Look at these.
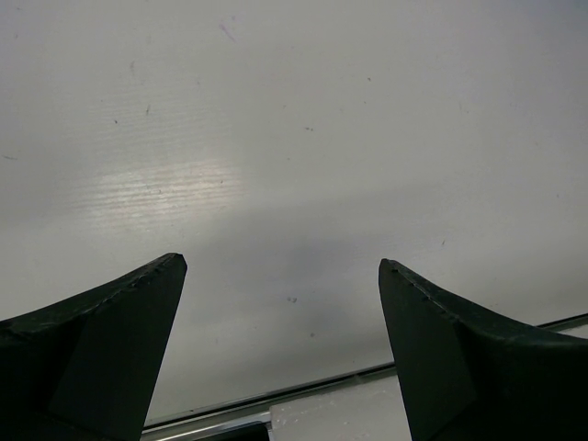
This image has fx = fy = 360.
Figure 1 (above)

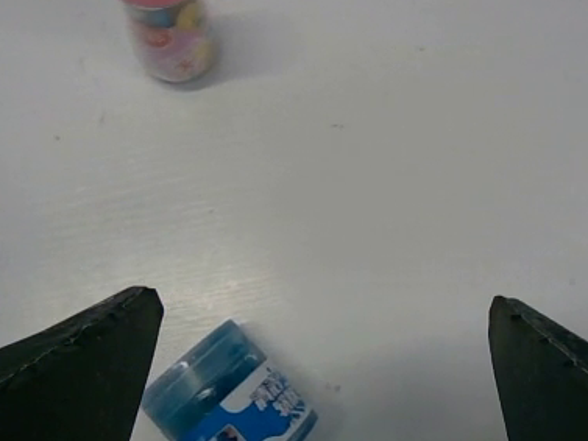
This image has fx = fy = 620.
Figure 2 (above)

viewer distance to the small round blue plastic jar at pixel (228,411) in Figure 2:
0.291 m
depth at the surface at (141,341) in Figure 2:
0.142 m
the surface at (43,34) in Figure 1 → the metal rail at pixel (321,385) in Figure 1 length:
0.395 m
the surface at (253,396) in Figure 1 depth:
0.337 m
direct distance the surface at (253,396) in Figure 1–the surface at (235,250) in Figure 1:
0.139 m
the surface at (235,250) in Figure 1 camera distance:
0.328 m
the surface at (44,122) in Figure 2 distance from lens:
0.379 m
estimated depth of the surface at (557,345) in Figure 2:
0.102 m
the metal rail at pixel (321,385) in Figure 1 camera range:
0.352 m
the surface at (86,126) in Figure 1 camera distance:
0.300 m
